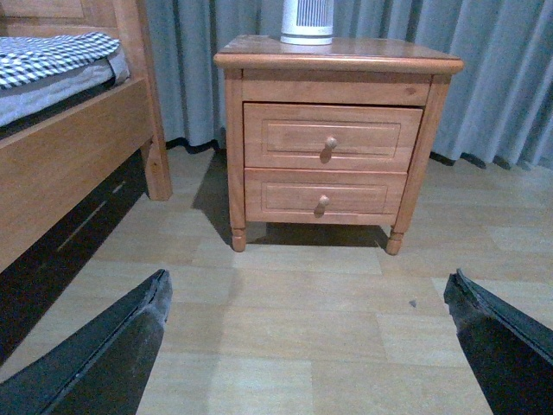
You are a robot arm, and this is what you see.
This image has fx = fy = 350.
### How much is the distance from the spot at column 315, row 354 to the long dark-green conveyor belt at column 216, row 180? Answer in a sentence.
There isn't a long dark-green conveyor belt in this view.

### Could you work out the distance between the spot at column 73, row 35 and the wooden bed at column 78, row 146? Answer in a sentence.
The vector from the spot at column 73, row 35 to the wooden bed at column 78, row 146 has a length of 0.362 metres.

### Is the spot at column 488, row 67 at a shallower depth than the spot at column 59, row 86? Reply YES or NO.
NO.

### What's the depth of the spot at column 395, row 395 in this frame? Answer in a sentence.
The range from the camera to the spot at column 395, row 395 is 0.571 metres.

